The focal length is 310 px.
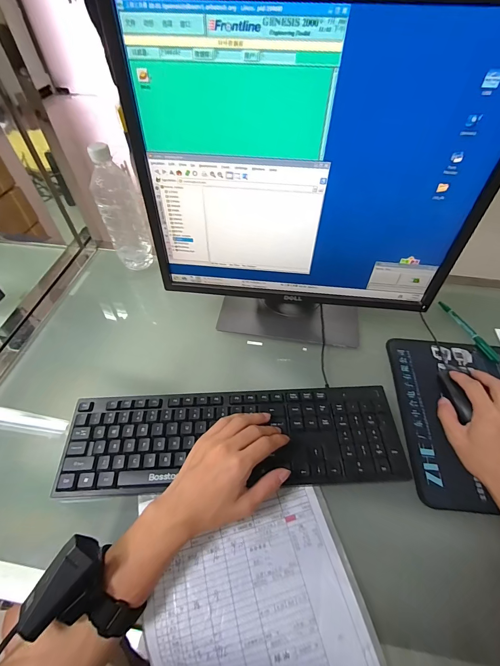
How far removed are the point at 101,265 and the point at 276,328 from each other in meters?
0.540

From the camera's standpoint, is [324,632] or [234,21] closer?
[234,21]

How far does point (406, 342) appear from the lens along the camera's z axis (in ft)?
1.743

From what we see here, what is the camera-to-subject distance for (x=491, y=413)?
38.0 cm

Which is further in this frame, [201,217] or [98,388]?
[98,388]

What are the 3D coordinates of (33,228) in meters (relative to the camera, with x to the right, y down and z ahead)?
(-1.075, -0.520, 1.536)

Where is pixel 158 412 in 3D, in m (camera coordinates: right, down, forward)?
(-0.126, 0.109, 0.424)

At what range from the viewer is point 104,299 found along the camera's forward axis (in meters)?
0.868

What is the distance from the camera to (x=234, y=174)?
360 millimetres

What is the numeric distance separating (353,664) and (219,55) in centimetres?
58.3

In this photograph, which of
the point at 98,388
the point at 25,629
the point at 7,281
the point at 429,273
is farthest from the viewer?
the point at 7,281

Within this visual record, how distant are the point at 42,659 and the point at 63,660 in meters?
0.017

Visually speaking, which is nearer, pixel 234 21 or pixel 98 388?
pixel 234 21

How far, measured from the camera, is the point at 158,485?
37.4cm

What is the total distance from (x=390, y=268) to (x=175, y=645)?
49.0cm

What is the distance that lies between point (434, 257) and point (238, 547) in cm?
43.1

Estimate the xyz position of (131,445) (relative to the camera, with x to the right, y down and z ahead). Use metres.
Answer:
(-0.152, 0.144, 0.397)

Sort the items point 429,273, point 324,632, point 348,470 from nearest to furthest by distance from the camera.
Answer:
point 324,632 → point 348,470 → point 429,273

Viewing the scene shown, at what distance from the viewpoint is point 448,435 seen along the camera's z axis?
1.356ft

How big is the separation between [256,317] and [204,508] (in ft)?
1.062

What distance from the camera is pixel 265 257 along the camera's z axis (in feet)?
1.431

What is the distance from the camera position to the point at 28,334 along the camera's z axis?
55.1cm

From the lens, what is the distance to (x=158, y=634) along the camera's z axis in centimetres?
30.4
